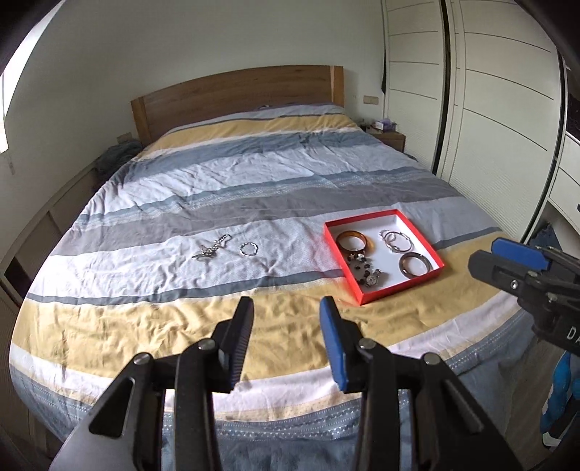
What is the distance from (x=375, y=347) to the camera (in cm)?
7.3

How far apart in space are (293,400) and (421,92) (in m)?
2.05

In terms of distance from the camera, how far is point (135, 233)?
1.892 feet

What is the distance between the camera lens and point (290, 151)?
990mm

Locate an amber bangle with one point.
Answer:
(351, 240)

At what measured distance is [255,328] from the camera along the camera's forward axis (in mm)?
346

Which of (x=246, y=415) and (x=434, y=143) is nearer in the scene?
(x=246, y=415)

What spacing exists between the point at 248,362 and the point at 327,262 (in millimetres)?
255

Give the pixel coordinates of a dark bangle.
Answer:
(416, 265)

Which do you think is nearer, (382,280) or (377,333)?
(377,333)

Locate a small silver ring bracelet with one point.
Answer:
(249, 249)

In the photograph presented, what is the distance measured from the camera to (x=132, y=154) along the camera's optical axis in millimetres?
1466

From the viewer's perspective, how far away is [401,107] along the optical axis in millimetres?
1572

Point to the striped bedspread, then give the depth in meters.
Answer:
(254, 188), 0.721 meters

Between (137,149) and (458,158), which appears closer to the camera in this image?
(458,158)

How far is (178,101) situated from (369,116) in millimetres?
1789

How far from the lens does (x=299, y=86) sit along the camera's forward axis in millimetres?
1541

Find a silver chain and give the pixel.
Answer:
(212, 248)

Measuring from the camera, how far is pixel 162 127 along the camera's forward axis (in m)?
1.52

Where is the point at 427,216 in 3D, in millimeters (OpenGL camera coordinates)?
(401, 79, -544)

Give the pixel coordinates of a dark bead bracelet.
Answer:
(365,273)

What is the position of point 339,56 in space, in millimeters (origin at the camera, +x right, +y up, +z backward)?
(465, 1676, -1421)

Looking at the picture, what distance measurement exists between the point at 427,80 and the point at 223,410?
2.10 m
